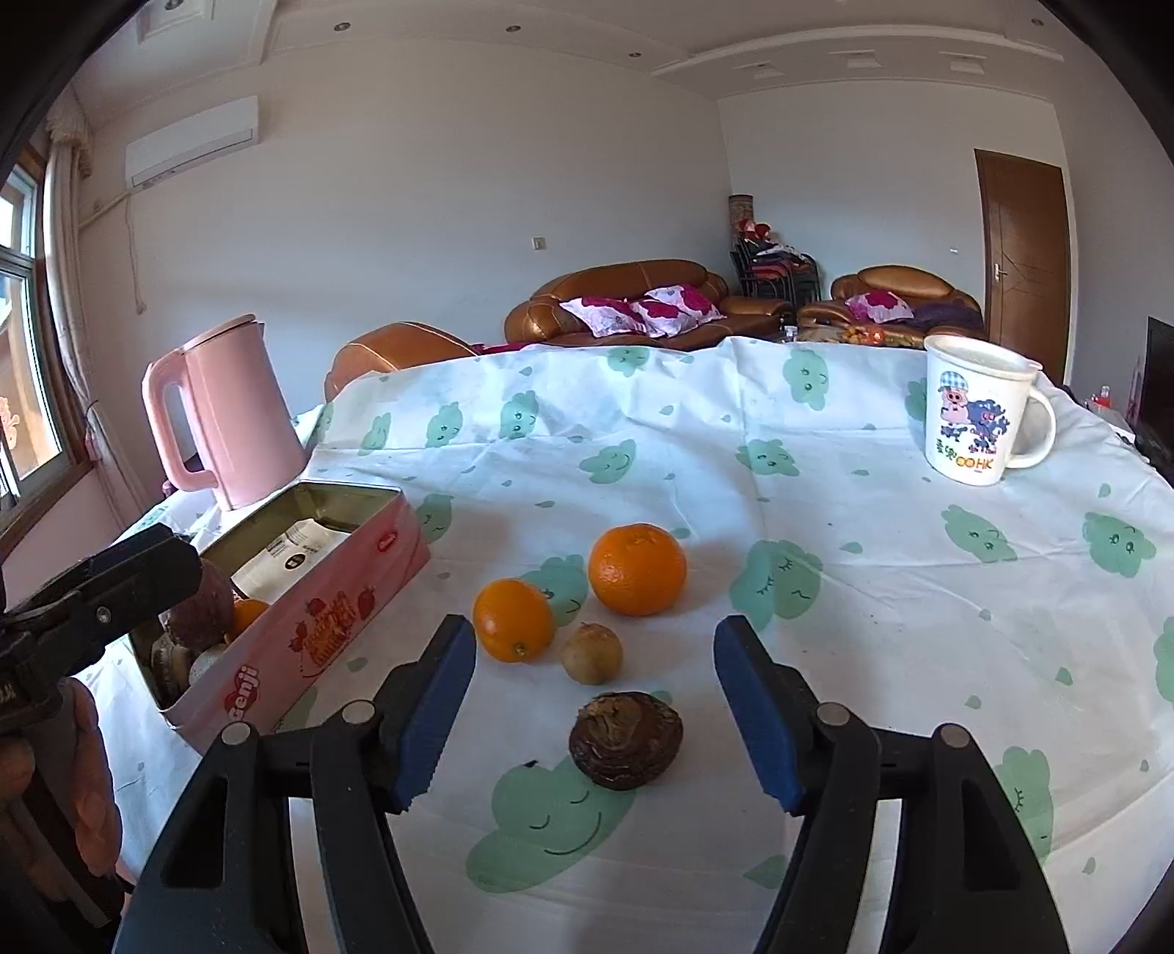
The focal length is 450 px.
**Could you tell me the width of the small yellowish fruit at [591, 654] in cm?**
Roughly 2.5cm.

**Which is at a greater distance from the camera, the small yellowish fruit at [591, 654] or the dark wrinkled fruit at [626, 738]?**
The small yellowish fruit is further away.

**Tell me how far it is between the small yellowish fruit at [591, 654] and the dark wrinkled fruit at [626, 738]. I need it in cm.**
approx 4.3cm

